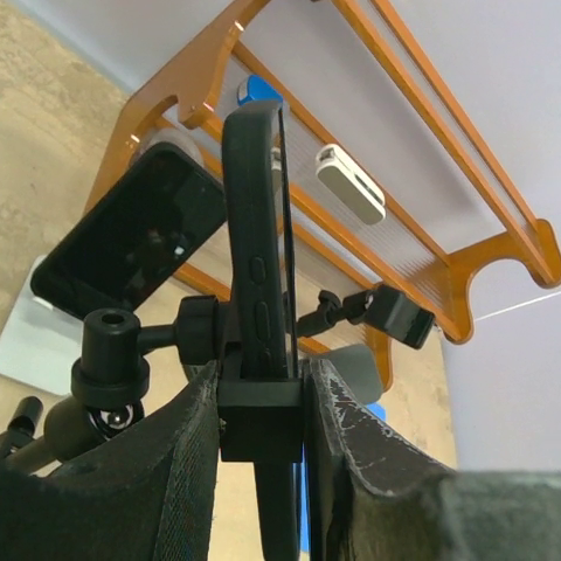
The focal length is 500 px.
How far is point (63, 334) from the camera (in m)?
0.410
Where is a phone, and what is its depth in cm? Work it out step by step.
Location: (159, 213)
Opposite edges: (62, 310), (203, 169)
Size in pixels = sqrt((203 - 62)**2 + (310 - 169)**2) = 199 px
Real size ~ 14.9 cm
Depth = focal length * real size / size in pixels = 500 * 14.9 / 199 = 37.4 cm
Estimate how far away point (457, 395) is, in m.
1.037
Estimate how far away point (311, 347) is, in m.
0.655
